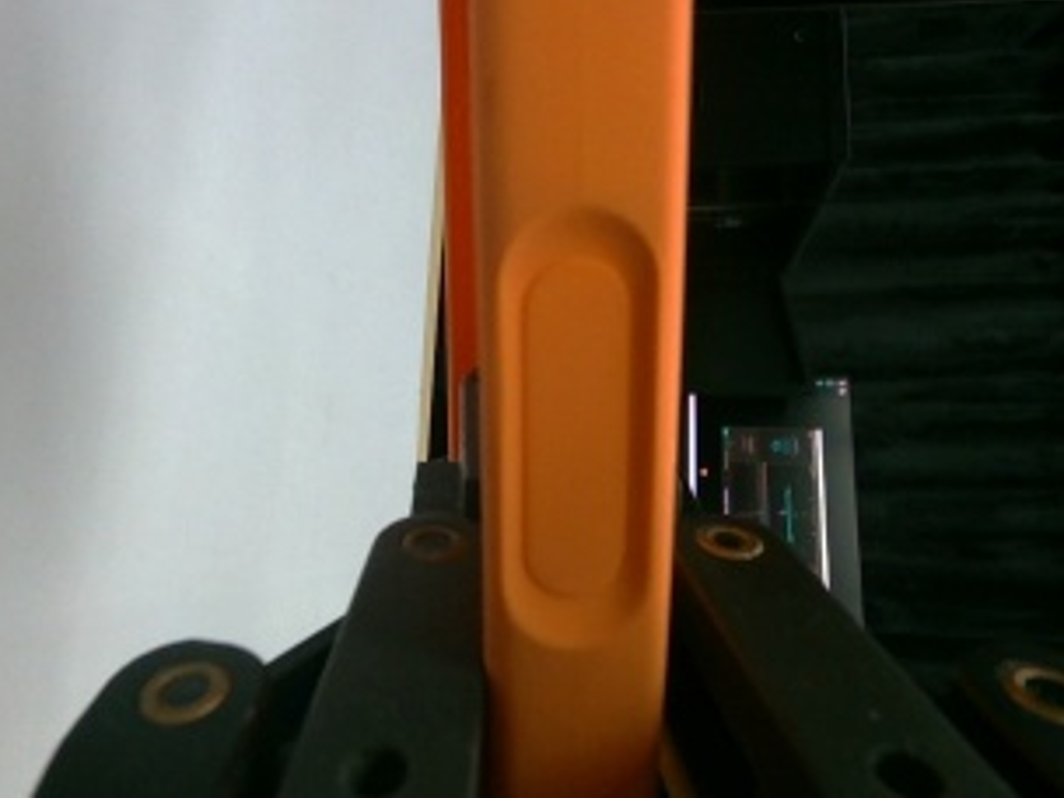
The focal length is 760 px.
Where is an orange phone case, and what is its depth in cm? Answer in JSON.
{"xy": [582, 19], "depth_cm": 4.3}
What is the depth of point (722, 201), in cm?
200.9
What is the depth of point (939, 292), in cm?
243.5
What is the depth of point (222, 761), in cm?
5.0
